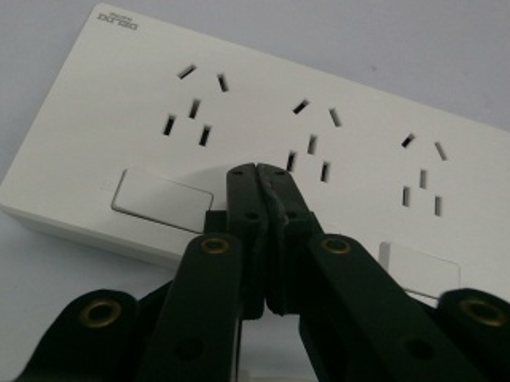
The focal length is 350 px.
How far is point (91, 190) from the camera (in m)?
0.11
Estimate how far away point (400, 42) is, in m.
0.18
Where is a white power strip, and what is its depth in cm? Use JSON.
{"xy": [172, 107], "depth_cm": 12.2}
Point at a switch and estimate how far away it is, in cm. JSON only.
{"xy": [152, 198], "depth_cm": 10.9}
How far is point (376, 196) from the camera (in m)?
0.12
